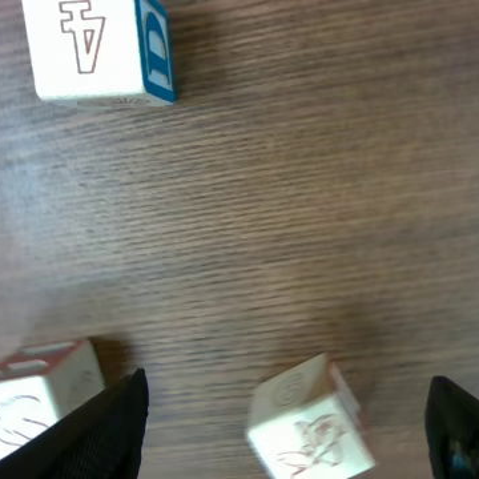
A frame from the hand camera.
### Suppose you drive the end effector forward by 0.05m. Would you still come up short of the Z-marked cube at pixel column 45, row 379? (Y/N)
N

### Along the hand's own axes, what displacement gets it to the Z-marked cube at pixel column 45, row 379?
You'd move 0.076m left, 0.026m down and 0.033m forward.

